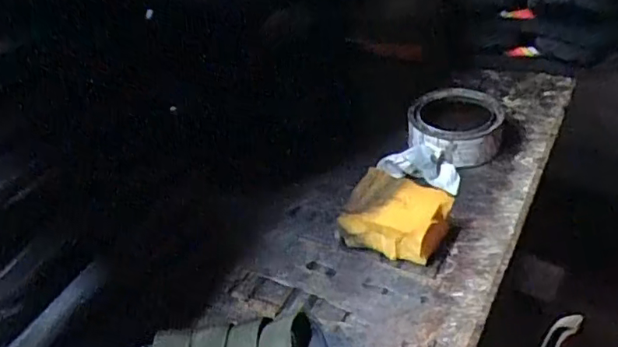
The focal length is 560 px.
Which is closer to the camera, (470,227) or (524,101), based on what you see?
(470,227)

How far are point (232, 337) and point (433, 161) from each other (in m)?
0.296

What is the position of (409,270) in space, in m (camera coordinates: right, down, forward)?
(0.093, 0.089, 0.520)

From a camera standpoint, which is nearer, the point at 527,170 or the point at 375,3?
the point at 527,170

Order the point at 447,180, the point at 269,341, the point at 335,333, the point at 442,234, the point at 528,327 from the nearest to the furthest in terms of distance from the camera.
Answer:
the point at 269,341, the point at 335,333, the point at 442,234, the point at 447,180, the point at 528,327

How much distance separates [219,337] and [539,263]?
884 mm

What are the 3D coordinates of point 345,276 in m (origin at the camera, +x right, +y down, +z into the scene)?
(0.034, 0.095, 0.522)

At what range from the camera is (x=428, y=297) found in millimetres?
493

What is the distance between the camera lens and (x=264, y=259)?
0.545 m

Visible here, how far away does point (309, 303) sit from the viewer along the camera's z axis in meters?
0.500

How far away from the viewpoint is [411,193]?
21.03 inches

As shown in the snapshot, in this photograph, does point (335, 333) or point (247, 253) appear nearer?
point (335, 333)

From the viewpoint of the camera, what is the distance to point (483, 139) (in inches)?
23.97

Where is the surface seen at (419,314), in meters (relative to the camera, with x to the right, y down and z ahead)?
(0.094, 0.121, 0.481)

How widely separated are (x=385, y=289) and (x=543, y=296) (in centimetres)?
77.4

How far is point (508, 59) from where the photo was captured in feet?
2.470

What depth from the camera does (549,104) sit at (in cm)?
71.3

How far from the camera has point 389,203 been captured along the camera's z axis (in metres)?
0.528

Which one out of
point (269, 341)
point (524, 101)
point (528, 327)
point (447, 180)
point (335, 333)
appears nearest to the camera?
point (269, 341)

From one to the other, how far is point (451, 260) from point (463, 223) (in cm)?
5.0

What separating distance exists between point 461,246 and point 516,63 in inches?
13.07

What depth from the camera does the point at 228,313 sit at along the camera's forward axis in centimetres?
50.4

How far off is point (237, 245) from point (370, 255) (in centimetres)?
13.1
